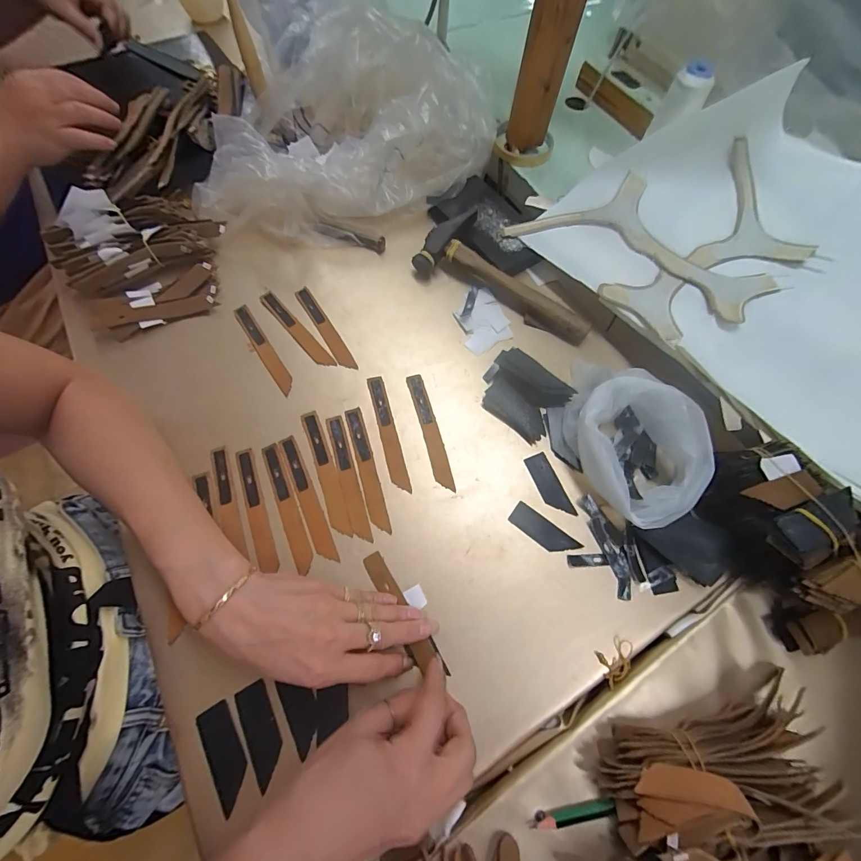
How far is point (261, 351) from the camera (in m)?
0.400
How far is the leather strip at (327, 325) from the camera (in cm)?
41.8
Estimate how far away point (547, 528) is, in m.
0.332
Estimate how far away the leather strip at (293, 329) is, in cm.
41.5
